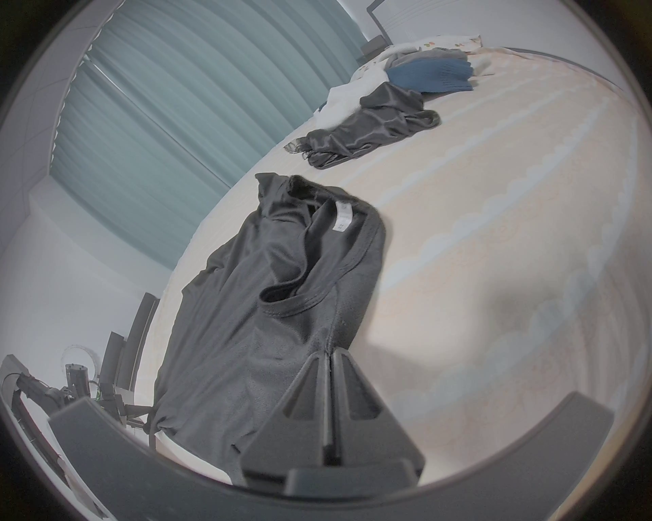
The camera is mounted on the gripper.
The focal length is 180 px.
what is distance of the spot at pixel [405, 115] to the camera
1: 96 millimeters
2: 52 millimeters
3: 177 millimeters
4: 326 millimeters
3
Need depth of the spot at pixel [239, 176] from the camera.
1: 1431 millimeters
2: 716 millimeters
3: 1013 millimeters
1
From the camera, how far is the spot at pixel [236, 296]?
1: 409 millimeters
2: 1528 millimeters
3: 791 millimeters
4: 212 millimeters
4
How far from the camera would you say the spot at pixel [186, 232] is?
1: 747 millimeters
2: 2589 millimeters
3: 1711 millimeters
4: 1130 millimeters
3
